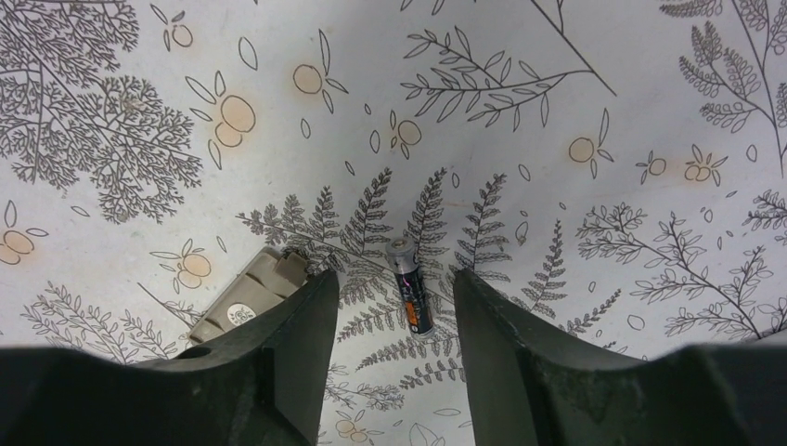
the grey-brown battery cover located at (246, 297) lateral position vs fingertips (millimetres; positive means right): -56
